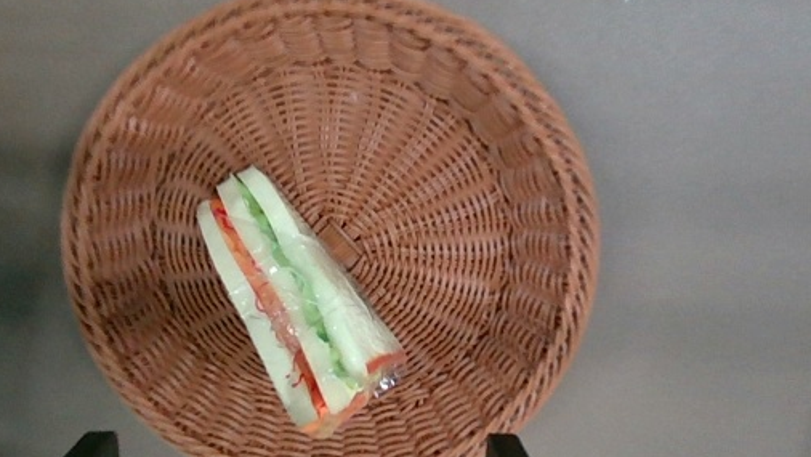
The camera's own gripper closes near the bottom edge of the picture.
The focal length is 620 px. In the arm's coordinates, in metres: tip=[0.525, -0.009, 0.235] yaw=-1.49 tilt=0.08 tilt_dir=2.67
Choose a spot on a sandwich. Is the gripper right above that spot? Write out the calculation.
Sandwich: at (303, 303)
Going straight down, the gripper lands at: (346, 245)
Offset right in the image ≈ -0.018 m
Offset up in the image ≈ -0.012 m
Image right, in the arm's axes = (cos(yaw), sin(yaw)) = (cos(-1.49), sin(-1.49)) = (0.081, -0.997)
Image up, in the arm's axes = (-sin(yaw), cos(yaw)) = (0.997, 0.081)
Move = offset right × image right + offset up × image up = -0.018 × (0.081, -0.997) + (-0.012) × (0.997, 0.081) = (-0.013, 0.017) m
Goal = tip + move = (0.525, -0.009) + (-0.013, 0.017) = (0.512, 0.008) m
Length of the move = √((-0.013)² + 0.017²) = 0.021 m
Lined up (within 0.02 m)? 0.021 ≥ 0.02, so no
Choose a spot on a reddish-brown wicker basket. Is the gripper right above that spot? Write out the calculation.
Reddish-brown wicker basket: at (508, 153)
Going straight down, the gripper lands at: (346, 245)
Offset right in the image ≈ 0.092 m
Offset up in the image ≈ 0.056 m
Image right, in the arm's axes = (cos(yaw), sin(yaw)) = (cos(-1.49), sin(-1.49)) = (0.081, -0.997)
Image up, in the arm's axes = (-sin(yaw), cos(yaw)) = (0.997, 0.081)
Move = offset right × image right + offset up × image up = 0.092 × (0.081, -0.997) + 0.056 × (0.997, 0.081) = (0.063, -0.087) m
Goal = tip + move = (0.525, -0.009) + (0.063, -0.087) = (0.588, -0.096) m
Length of the move = √(0.063² + (-0.087)²) = 0.107 m
Lined up (within 0.02 m)? 0.107 ≥ 0.02, so no
